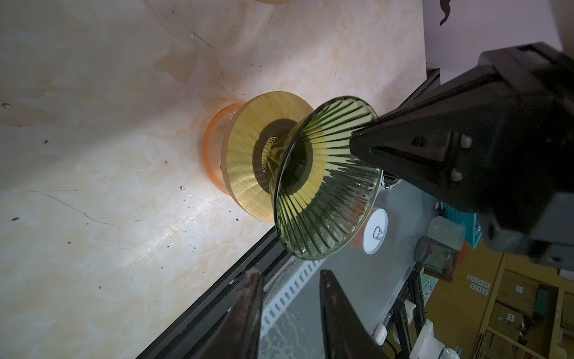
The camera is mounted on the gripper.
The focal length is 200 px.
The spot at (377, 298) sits 53.7 centimetres from the camera.
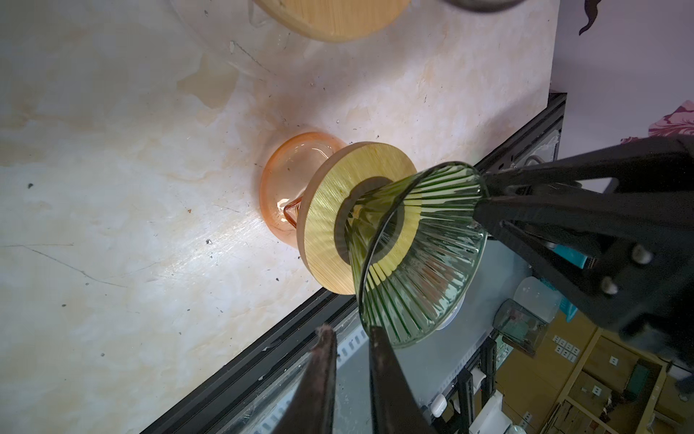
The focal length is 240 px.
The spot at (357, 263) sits 11.4 centimetres from the camera.
